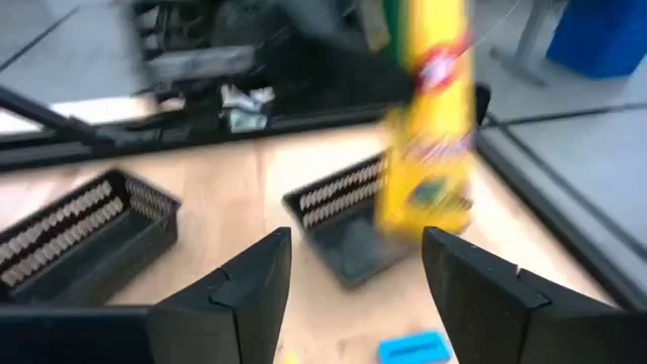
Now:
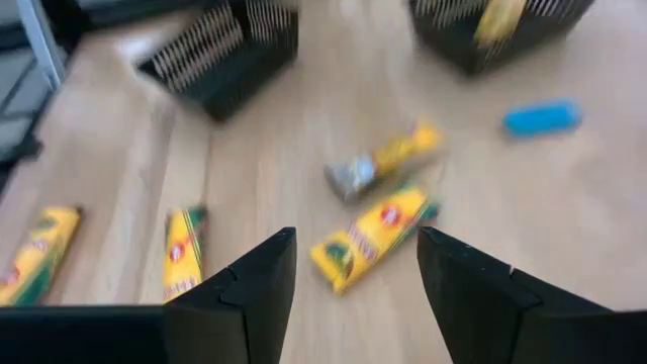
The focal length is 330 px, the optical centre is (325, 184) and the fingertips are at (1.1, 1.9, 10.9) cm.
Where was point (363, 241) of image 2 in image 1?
out of view
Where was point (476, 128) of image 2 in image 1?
[350, 354]
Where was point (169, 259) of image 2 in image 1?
out of view
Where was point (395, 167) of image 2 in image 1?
out of view
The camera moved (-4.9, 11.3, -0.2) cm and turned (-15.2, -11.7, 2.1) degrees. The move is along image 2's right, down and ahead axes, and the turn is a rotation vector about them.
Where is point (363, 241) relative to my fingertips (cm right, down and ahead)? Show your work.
In image 1: out of view, so can't triangulate
Depth by eye ≈ 22.3 cm
Right of the camera = (x - centre x) · depth / focal length = (363 - 325) · 22.3 / 330 = 2.6 cm
Down from the camera = (y - centre y) · depth / focal length = (241 - 184) · 22.3 / 330 = 3.9 cm
From the fingertips = (right, down, depth) - fingertips = (2.6, 3.9, 22.3) - (1.1, 1.9, 10.9) = (1.5, 2.0, 11.4) cm
Is that point where the fingertips would close? no
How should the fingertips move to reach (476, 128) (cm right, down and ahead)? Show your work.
In image 1: (350, 354)
Lens distortion: small
Without the rotation = (350, 354) rotated by (15.2, 11.7, -2.1) degrees = (419, 256)
Shift in y = 256 - 128 = 128 px
Pixels from centre = 256 - 184 = 72 px
Depth = (focal length · move down - pixels from centre · move ahead) / shift = (330 · 11.3 - 72 · (-0.2)) / 128 = (3729 - (-14.4)) / 128 = 3743.4 / 128 = 29.2 cm
Right of the camera = (x - centre x) · depth / focal length = (476 - 325) · 29.2 / 330 = 13.4 cm
Down from the camera = (y - centre y) · depth / focal length = (128 - 184) · 29.2 / 330 = -5.0 cm
From the fingertips = (right, down, depth) - fingertips = (13.4, -5.0, 29.2) - (1.1, 1.9, 10.9) = (12.3, -6.9, 18.3) cm
Is that point where the fingertips would close? no
